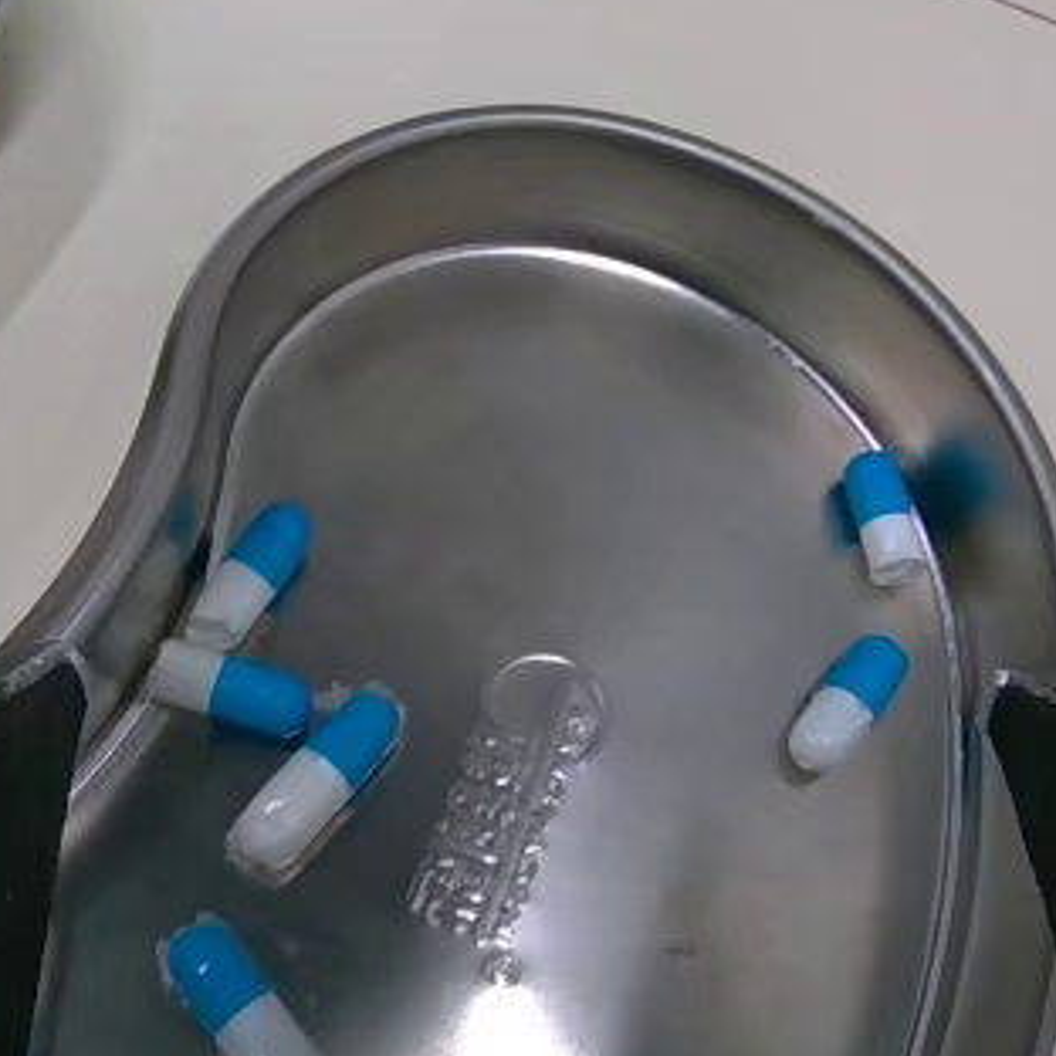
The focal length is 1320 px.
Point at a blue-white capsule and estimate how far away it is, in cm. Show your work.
Location: (881, 502)
Edge pixels: (866, 451), (903, 581)
Size in pixels = √((903 - 866)² + (581 - 451)²) = 135 px
True size ≈ 1.8 cm
Depth = focal length × true size / size in pixels = 1320 × 1.8 / 135 = 17.6 cm
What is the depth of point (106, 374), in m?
0.18
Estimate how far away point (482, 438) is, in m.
0.17
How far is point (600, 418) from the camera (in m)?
0.18
